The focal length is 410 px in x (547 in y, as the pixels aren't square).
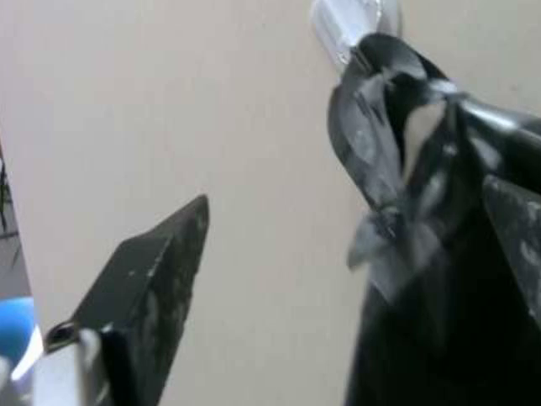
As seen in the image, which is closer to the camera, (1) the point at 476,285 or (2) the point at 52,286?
(1) the point at 476,285

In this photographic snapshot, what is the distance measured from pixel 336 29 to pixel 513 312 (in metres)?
0.126

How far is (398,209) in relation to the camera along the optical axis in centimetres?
15.4

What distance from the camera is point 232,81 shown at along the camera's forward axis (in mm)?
271

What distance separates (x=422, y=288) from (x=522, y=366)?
0.133 ft

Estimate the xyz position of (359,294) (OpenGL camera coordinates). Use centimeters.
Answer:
(4.5, -3.5, -20.6)

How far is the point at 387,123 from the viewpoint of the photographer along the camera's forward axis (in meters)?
0.155

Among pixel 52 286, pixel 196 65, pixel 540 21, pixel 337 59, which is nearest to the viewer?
pixel 540 21

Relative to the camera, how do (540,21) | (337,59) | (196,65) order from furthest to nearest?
1. (196,65)
2. (337,59)
3. (540,21)

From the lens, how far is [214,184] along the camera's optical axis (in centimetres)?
28.9

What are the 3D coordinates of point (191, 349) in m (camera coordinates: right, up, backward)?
(-0.059, -0.083, -0.324)

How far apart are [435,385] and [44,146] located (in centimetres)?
56.9

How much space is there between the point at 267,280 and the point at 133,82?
0.210m

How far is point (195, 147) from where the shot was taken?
306mm

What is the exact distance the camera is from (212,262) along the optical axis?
0.298m

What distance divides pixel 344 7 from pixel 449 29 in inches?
2.16

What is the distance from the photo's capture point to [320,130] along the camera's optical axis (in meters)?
0.217

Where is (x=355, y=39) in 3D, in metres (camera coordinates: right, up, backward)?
(0.041, 0.059, -0.191)

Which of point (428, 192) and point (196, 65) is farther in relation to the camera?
point (196, 65)

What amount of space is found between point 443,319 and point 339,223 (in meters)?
0.072

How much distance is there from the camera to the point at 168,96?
1.099 feet

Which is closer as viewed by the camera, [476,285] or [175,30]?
[476,285]

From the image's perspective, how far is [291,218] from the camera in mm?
238
